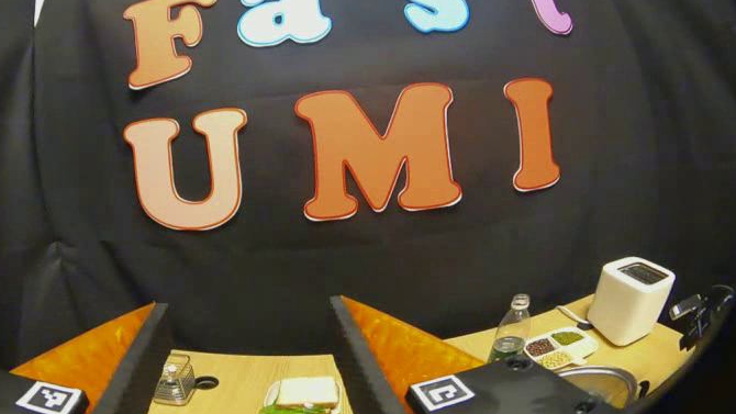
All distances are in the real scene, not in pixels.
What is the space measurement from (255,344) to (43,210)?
0.620 meters

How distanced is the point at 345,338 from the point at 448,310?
2.224 feet

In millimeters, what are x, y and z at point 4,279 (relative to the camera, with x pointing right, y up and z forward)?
(-684, -227, 399)

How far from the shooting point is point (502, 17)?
0.658m

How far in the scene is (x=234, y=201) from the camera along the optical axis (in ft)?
2.108

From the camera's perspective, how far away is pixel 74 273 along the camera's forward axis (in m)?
0.587

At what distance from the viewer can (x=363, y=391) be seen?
0.097 meters

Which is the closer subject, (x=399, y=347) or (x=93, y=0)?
(x=399, y=347)

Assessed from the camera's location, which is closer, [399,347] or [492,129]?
[399,347]

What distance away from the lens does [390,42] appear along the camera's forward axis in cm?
63.3

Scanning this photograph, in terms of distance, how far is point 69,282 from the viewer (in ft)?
1.940

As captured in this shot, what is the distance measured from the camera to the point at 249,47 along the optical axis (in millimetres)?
604

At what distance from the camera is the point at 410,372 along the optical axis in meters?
0.100

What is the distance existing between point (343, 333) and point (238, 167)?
57.7cm

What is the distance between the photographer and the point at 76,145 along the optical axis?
56.8cm

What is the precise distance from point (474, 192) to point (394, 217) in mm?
173

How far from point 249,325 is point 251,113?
1.684 ft

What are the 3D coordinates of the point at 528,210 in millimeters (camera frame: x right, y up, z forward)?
(362, -26, 709)

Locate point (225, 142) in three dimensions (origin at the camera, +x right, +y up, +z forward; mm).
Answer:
(-274, 142, 621)

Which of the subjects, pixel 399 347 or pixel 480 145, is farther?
pixel 480 145

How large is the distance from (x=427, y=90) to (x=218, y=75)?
0.429 m
